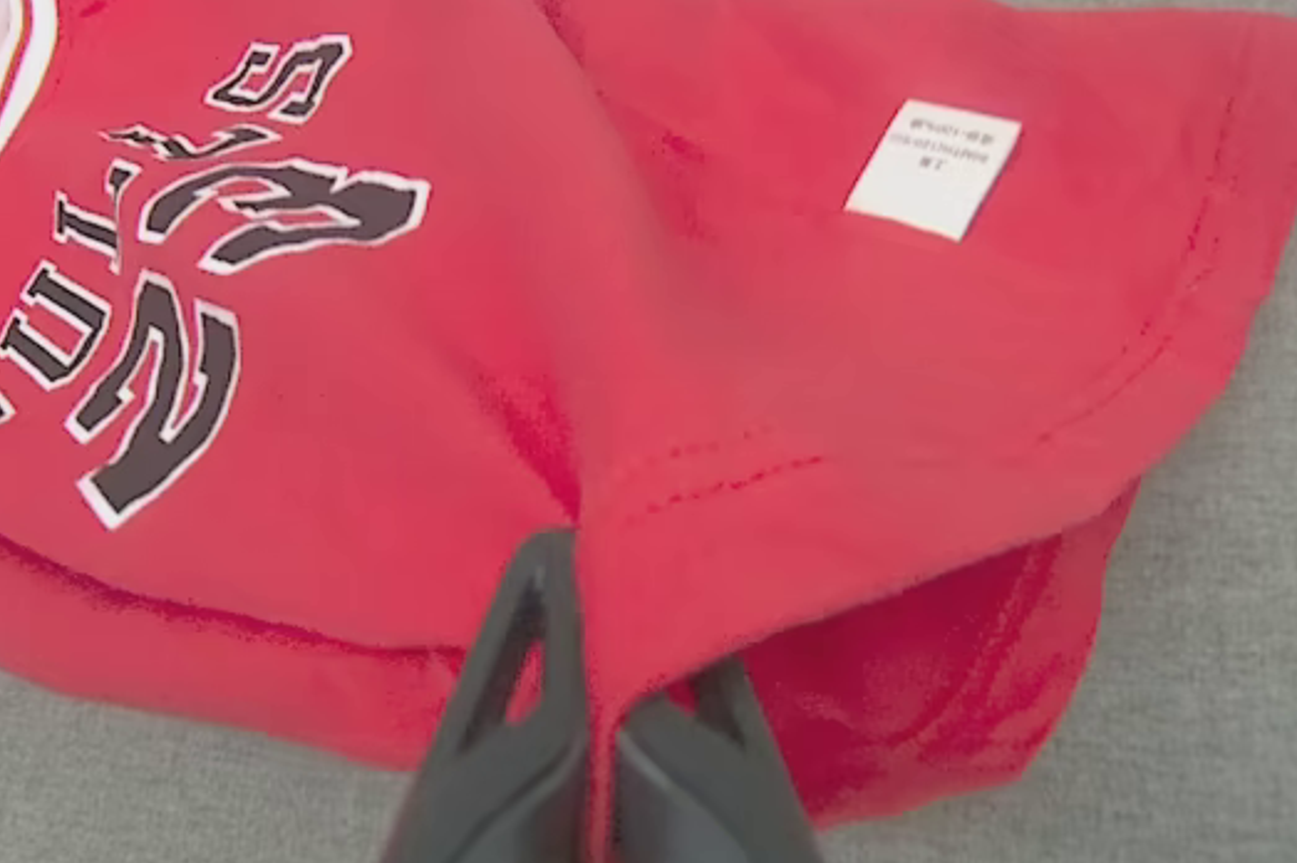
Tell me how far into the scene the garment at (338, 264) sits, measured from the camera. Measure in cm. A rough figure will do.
26
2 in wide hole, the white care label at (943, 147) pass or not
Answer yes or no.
yes
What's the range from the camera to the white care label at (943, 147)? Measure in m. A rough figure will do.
0.25
